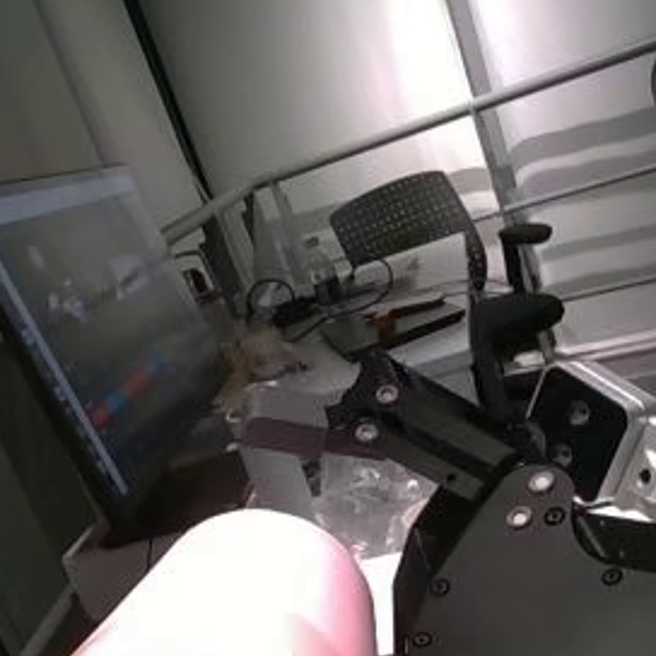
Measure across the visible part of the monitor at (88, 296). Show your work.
Physical size ≈ 37.5 cm
Edge pixels: (24, 182), (176, 451)
Apparent size = √((176 - 24)² + (451 - 182)²) = 309 px
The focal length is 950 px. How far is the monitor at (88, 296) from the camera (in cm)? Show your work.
Depth = focal length × physical size / apparent size = 950 × 37.5 / 309 = 115.3 cm
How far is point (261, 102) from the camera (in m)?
3.252
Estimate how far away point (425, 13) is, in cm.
299.0
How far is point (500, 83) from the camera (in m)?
3.041
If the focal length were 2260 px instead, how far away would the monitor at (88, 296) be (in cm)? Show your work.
Depth = focal length × physical size / apparent size = 2260 × 37.5 / 309 = 274.3 cm
